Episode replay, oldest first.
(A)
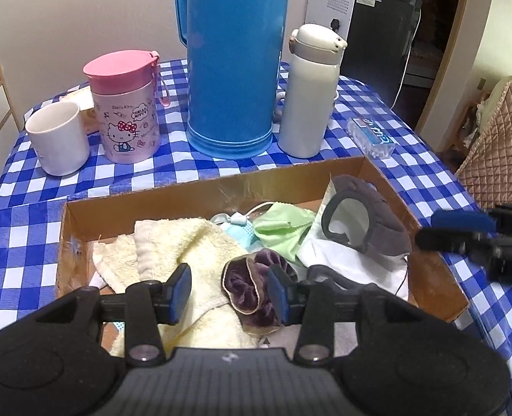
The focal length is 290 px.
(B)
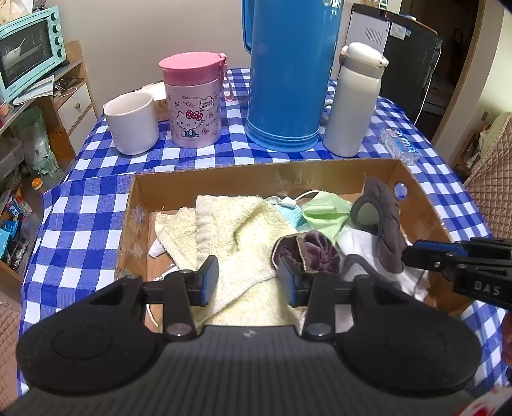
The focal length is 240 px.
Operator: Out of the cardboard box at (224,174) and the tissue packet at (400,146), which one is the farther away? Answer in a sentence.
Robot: The tissue packet sits farther back.
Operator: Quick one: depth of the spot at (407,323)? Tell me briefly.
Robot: 5.3 cm.
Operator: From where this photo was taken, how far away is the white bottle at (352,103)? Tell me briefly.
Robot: Depth: 30.7 cm.
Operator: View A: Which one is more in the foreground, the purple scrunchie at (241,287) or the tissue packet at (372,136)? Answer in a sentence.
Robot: The purple scrunchie is closer to the camera.
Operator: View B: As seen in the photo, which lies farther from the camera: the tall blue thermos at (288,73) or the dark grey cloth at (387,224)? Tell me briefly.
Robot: Looks like the tall blue thermos.
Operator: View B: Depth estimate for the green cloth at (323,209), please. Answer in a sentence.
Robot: It's roughly 23.1 cm from the lens.
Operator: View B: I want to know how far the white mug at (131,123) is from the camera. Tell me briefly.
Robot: Close to 30.5 cm.
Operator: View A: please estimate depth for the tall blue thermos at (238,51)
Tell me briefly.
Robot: Close to 29.5 cm.
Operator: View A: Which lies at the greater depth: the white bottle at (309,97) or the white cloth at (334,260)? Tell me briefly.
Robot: Farther: the white bottle
